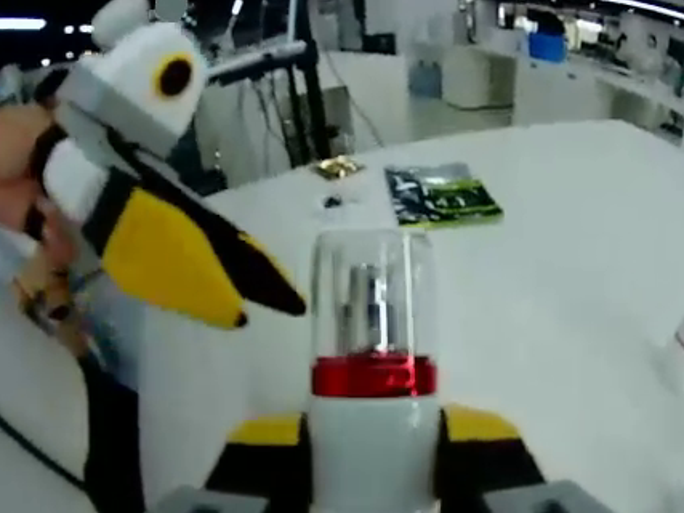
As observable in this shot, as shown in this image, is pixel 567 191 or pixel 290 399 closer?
pixel 290 399

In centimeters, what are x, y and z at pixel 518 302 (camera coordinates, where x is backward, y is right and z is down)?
(-24.1, 14.0, 3.6)

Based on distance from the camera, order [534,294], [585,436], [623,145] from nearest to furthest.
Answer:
[585,436], [534,294], [623,145]

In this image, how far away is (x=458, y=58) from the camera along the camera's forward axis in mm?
3071

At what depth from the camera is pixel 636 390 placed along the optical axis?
0.501ft

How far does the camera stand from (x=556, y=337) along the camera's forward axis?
207 mm

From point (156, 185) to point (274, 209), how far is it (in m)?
0.26

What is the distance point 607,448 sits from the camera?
13.2cm

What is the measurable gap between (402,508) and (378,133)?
2.11m

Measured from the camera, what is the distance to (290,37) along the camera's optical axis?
469 millimetres

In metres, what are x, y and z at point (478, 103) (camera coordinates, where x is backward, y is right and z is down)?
(-3.283, 1.493, -1.743)

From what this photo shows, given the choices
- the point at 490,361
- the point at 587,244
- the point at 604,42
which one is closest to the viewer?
the point at 490,361

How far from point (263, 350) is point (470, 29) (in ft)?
14.22

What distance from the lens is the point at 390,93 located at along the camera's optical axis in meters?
1.86

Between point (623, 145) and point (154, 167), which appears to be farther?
point (623, 145)

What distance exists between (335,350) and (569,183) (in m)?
0.45

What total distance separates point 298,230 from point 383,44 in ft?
15.03

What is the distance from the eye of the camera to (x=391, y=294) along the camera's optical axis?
0.10 meters

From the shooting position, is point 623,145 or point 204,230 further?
point 623,145

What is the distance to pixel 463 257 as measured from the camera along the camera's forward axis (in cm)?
29.4

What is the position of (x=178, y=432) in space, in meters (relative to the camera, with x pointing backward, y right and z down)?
(-0.190, -0.116, 0.119)

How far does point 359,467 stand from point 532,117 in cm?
312.9

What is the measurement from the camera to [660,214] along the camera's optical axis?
0.30 meters
